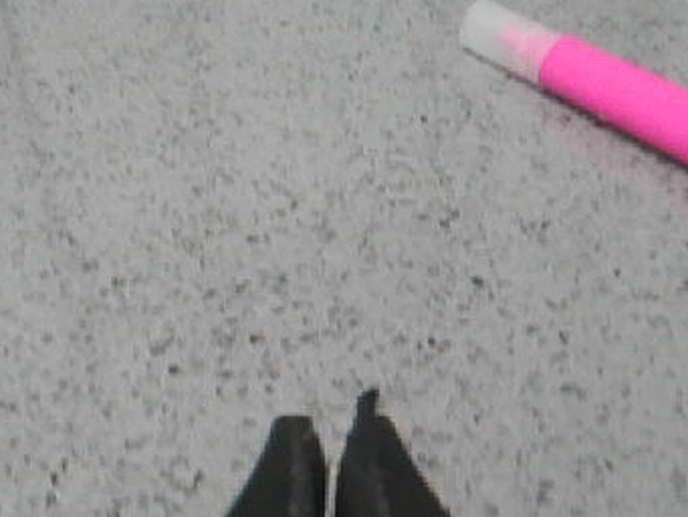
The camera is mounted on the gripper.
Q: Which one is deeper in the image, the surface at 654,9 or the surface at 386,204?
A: The more distant is the surface at 654,9.
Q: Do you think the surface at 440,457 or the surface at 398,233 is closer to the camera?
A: The surface at 440,457 is the nearer one.
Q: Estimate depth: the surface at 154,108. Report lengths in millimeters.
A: I'd say 293 mm.
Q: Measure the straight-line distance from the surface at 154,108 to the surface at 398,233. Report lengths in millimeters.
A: I get 98 mm.
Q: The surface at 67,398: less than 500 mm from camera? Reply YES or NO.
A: YES
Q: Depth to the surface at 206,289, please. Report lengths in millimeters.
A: I'd say 222 mm.
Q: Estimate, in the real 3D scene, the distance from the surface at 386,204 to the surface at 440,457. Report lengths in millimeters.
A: roughly 80 mm
